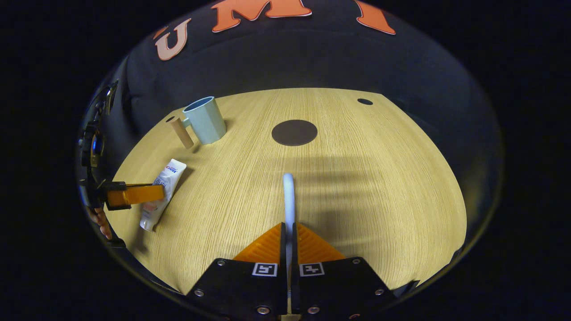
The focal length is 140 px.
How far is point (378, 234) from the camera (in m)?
0.12
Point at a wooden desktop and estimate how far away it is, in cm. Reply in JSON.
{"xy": [365, 178], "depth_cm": 17.7}
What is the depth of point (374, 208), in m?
0.15
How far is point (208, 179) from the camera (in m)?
0.20
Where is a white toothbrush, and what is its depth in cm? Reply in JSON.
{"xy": [288, 196], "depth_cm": 15.5}
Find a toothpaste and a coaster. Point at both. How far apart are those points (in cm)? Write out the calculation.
Toothpaste: at (171, 174), depth ~ 17.9 cm
Coaster: at (294, 132), depth ~ 26.0 cm
Offset in the image plane ~ 22.4 cm
Depth offset = 26.0 - 17.9 = 8.1 cm
Distance = sqrt(offset in the image plane**2 + depth offset**2) = sqrt(22.4**2 + 8.1**2) = 23.8 cm
